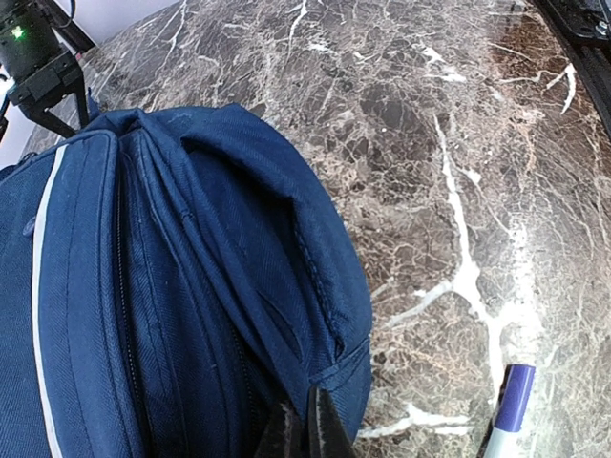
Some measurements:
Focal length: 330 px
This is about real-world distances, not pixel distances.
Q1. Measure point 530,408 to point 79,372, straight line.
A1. 18.2 centimeters

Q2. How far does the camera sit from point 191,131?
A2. 13.1 centimeters

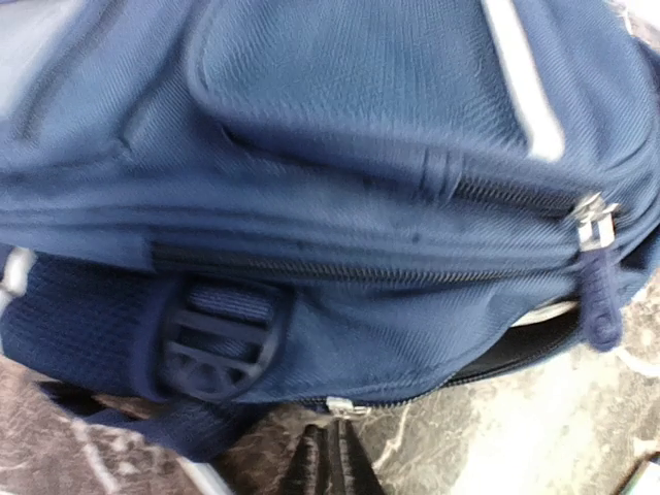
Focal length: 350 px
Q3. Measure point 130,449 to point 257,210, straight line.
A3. 11.7 centimeters

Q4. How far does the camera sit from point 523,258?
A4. 8.3 centimeters

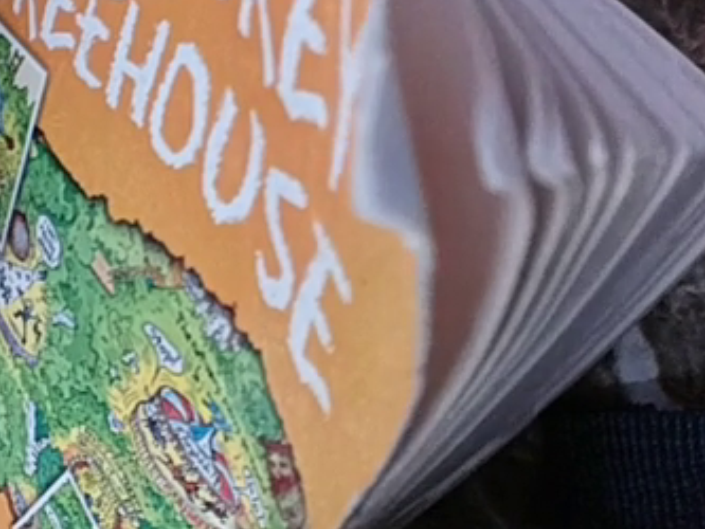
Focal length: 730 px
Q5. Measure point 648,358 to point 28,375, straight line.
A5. 10.3 centimeters

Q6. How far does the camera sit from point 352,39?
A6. 6.8 centimeters

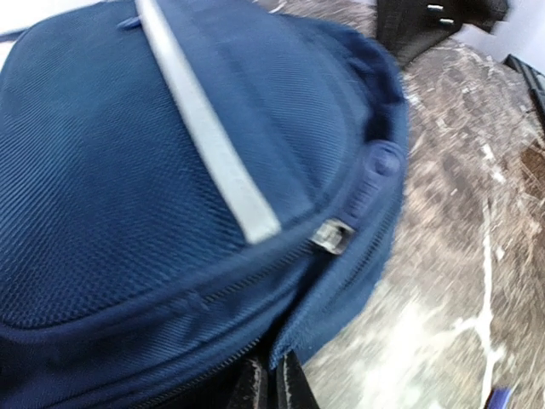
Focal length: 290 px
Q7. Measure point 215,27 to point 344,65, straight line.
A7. 7.0 centimeters

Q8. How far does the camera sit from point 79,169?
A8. 8.6 centimeters

